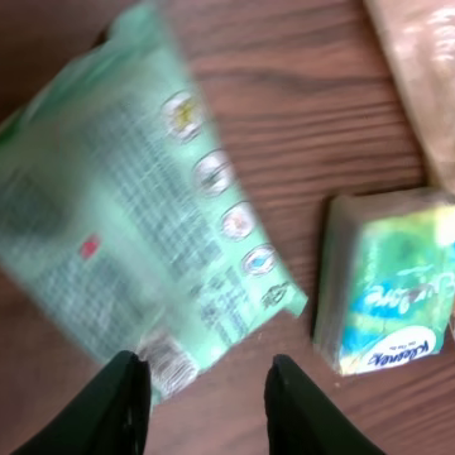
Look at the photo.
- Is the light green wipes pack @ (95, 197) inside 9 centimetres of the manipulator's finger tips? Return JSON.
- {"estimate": true}
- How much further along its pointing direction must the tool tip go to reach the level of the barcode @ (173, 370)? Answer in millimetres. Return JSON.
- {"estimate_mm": 44}
